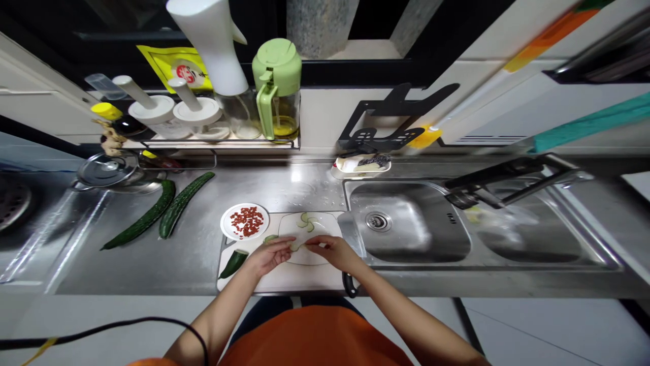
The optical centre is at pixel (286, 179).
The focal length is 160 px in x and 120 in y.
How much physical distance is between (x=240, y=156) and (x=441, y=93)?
56.3cm

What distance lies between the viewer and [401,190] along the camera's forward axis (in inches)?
27.26

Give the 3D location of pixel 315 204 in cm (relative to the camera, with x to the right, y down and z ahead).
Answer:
(10.0, 11.3, 54.7)

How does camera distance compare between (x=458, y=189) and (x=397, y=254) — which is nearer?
(x=458, y=189)

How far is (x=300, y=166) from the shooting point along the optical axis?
62.2 cm

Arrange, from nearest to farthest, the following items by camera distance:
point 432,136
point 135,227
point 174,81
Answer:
1. point 174,81
2. point 432,136
3. point 135,227

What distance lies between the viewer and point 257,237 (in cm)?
47.7

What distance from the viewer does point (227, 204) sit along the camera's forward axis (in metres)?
0.555

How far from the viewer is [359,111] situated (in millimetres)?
381

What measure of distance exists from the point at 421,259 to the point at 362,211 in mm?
279

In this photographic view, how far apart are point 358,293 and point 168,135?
0.659 meters

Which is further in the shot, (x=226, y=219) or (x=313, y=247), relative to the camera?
(x=226, y=219)

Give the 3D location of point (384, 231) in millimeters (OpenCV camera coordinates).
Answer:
(425, 296, 692)

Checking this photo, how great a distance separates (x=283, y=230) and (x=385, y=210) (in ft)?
1.691

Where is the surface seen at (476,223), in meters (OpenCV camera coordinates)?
(0.785, 0.240, 0.664)

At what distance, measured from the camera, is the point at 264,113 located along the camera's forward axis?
226 mm

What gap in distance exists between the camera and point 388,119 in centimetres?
40.3

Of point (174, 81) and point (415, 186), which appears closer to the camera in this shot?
point (174, 81)

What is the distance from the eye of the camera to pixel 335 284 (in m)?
0.426

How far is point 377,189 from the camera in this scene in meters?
0.695

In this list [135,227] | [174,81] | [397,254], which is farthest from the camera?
[397,254]

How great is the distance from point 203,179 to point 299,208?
368mm

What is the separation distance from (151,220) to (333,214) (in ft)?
1.915
